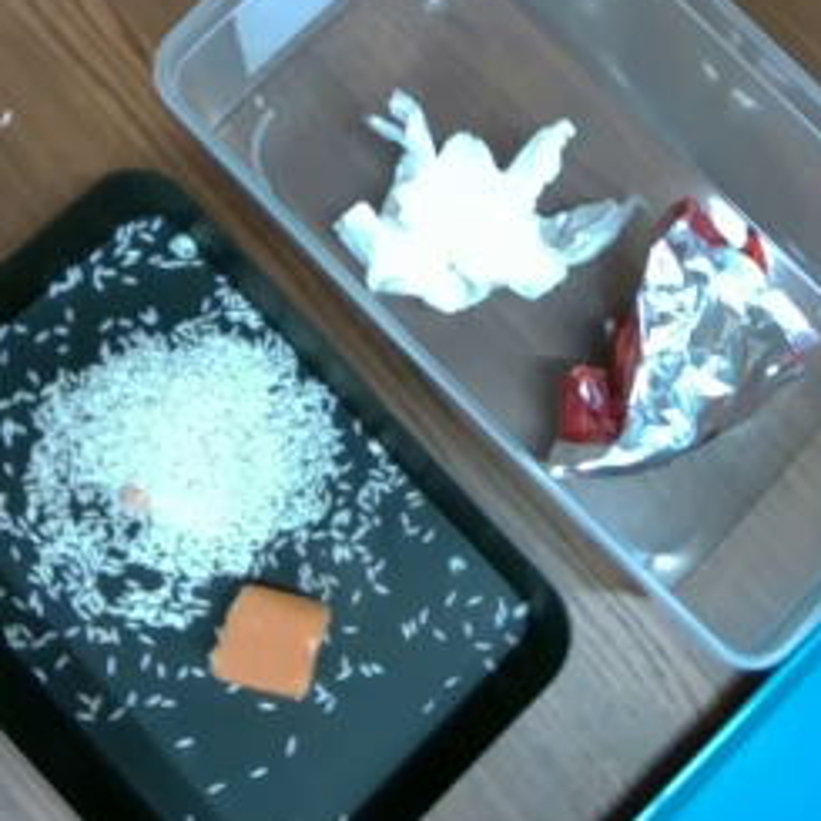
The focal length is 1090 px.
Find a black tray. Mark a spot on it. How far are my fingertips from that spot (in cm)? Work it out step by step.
Where the fingertips would meet: pixel (421, 649), depth ~ 9.5 cm
Black tray: pixel (336, 769), depth ~ 44.6 cm
Forward = object depth - fingertip depth = 44.6 - 9.5 = 35.1 cm
Right of the fingertips ~ -3.8 cm
Down from the fingertips ~ 17.4 cm
Straight-line distance = sqrt(forward**2 + right**2 + down**2) = sqrt(35.1**2 + (-3.8)**2 + 17.4**2) = 39.4 cm
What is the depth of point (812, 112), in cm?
43.0
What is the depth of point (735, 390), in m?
0.446
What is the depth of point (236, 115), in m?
0.495
